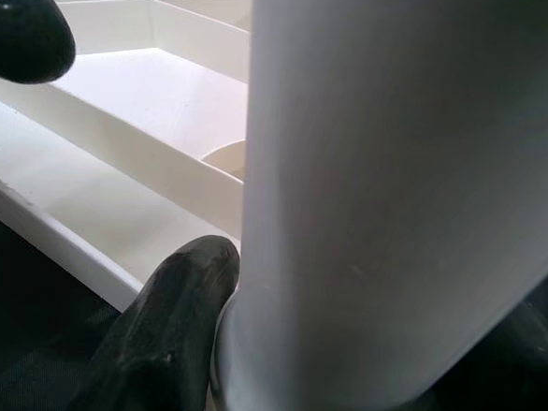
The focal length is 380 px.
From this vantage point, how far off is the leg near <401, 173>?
Approx. 1.9in
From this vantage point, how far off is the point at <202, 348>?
Approx. 2.5in
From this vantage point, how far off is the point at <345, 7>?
Approx. 1.7in
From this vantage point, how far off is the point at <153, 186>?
Approx. 7.2in
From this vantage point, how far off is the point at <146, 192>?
Approx. 7.2in
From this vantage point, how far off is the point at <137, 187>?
Approx. 7.3in
